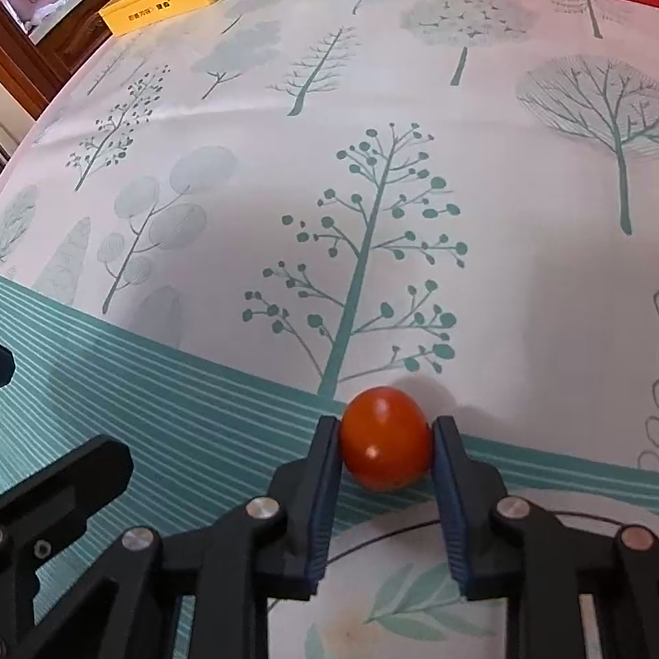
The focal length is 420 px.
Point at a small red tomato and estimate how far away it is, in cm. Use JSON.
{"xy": [385, 436], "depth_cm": 10.7}
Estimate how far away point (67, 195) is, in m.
0.222
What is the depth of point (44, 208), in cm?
22.7
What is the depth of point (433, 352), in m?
0.139
